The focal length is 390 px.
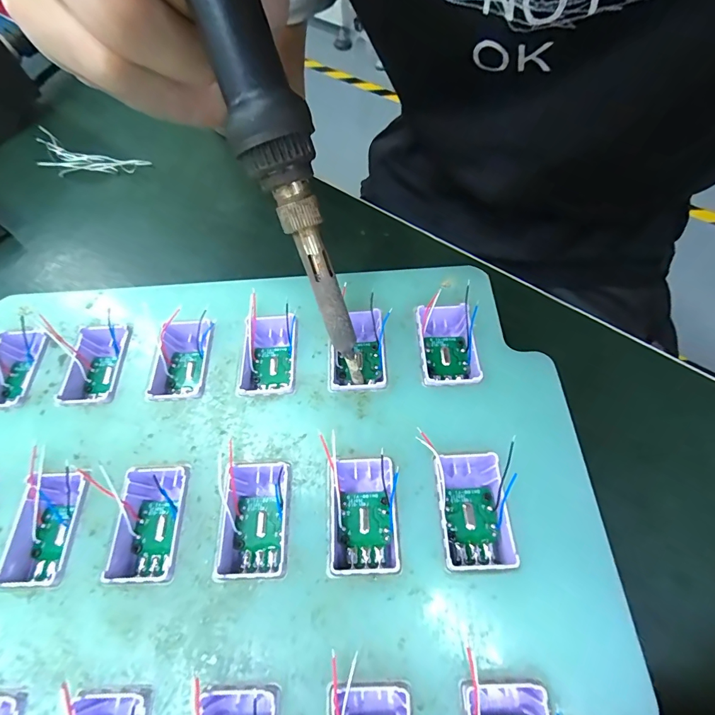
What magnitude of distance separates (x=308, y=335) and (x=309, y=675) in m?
0.099

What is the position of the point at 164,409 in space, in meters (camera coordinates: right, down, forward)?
(-0.066, 0.018, 0.133)

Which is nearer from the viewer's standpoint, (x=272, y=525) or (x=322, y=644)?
(x=322, y=644)

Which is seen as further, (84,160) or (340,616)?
(84,160)

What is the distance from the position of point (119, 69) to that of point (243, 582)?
0.481 ft

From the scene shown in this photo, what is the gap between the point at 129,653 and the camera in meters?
0.101

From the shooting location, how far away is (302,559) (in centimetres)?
11.0

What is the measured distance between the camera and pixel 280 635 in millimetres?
101

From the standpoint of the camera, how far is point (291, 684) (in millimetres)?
97

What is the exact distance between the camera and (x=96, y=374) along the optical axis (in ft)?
0.492

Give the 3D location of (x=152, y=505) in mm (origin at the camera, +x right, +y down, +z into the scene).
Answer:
(-66, 48, 126)

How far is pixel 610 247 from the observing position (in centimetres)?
34.1

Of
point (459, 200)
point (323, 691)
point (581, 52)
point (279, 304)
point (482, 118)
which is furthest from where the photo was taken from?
point (459, 200)

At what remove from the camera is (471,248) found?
0.361m

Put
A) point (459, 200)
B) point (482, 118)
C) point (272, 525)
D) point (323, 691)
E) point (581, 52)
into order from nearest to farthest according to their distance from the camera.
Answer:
point (323, 691) → point (272, 525) → point (581, 52) → point (482, 118) → point (459, 200)

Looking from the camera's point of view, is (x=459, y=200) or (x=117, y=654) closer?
(x=117, y=654)

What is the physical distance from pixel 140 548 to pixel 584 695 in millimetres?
125

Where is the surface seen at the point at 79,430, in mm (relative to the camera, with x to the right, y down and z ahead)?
(-94, 25, 131)

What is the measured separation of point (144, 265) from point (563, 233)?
32.7 centimetres

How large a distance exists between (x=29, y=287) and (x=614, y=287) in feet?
1.433

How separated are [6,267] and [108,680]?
0.209 metres

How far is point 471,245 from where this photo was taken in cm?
36.0

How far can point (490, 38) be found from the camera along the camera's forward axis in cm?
23.7
